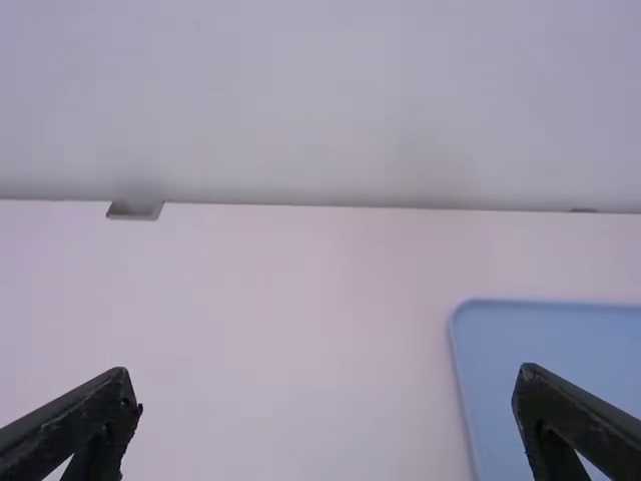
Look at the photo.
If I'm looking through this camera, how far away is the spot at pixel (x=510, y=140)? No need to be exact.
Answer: 45 cm
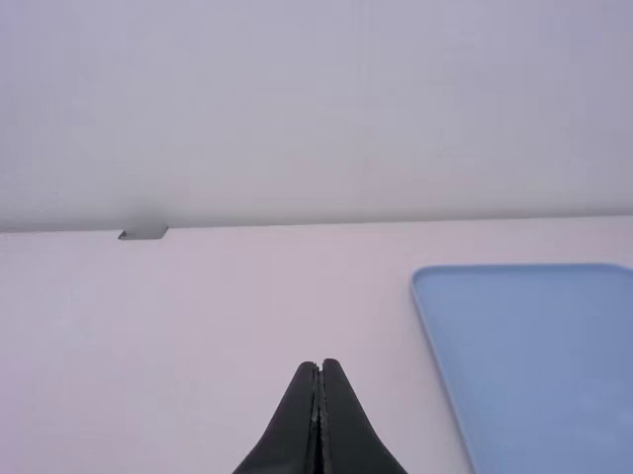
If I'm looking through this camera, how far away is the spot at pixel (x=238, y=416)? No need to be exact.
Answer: 30 cm
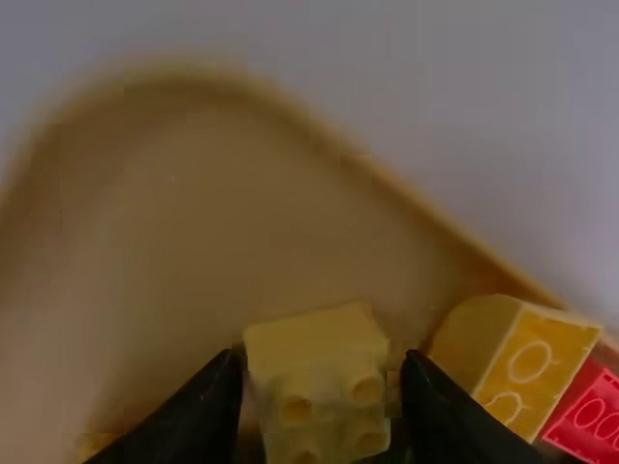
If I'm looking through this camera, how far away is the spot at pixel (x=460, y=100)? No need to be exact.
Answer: 9 cm
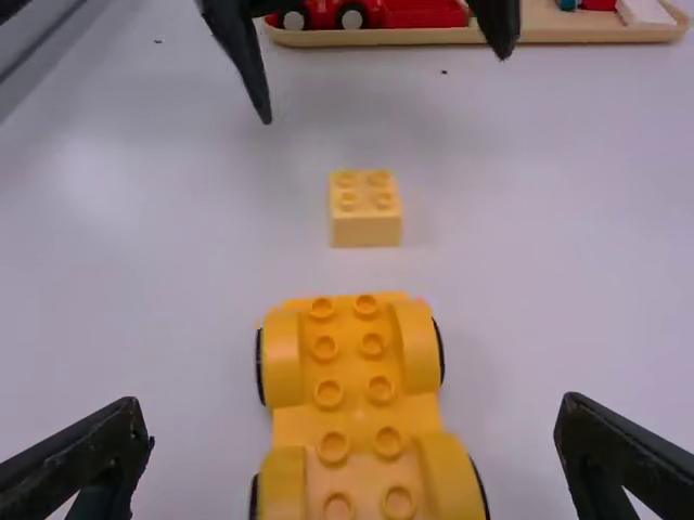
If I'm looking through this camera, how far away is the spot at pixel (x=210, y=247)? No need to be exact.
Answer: 20 cm
